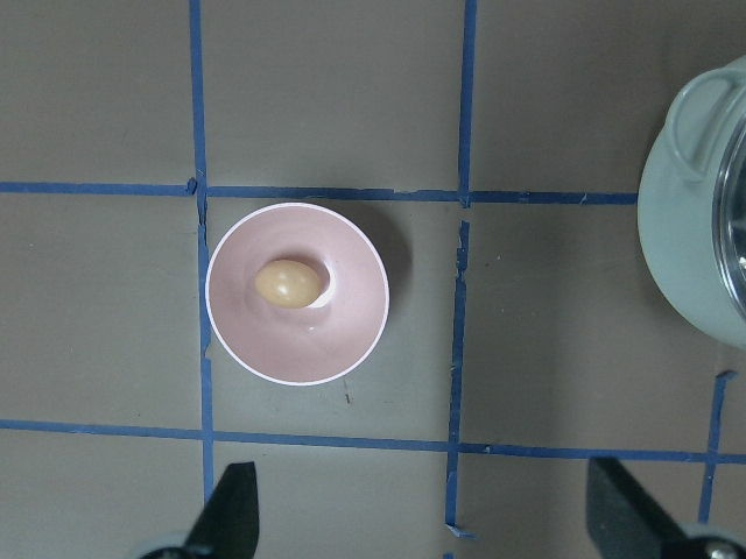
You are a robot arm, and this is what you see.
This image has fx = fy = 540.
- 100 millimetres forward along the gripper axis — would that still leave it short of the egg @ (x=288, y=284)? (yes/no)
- yes
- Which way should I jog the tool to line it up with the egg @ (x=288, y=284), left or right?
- left
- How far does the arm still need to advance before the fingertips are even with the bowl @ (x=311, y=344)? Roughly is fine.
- 33 centimetres
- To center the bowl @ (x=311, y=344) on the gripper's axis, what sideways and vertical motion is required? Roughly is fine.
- 7 centimetres left / 4 centimetres down
